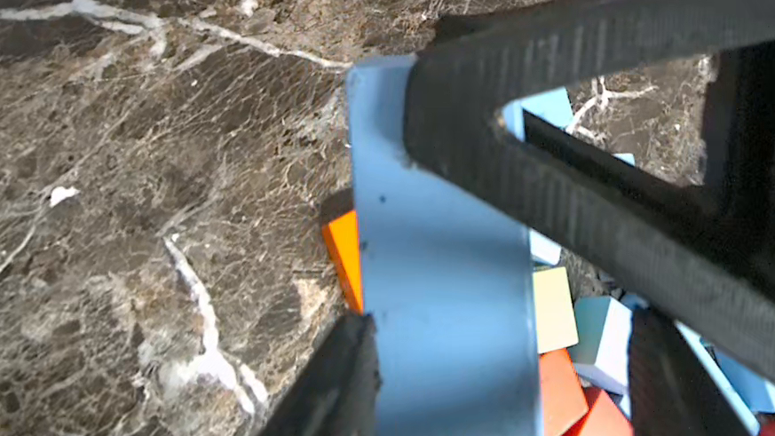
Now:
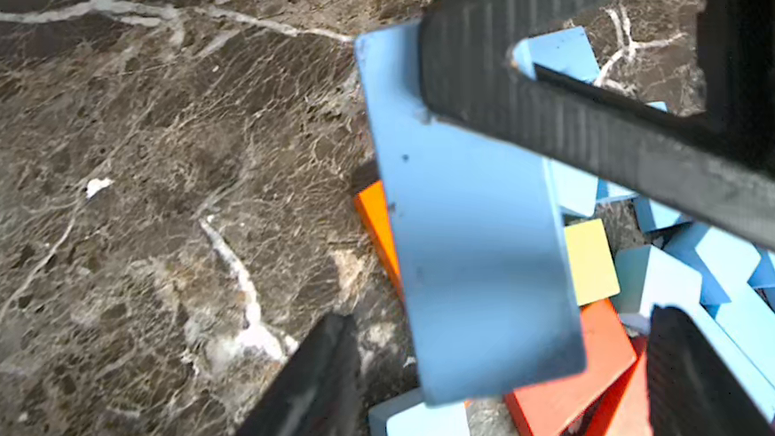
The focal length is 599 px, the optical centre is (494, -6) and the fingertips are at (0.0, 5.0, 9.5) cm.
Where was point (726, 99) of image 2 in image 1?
[723, 184]
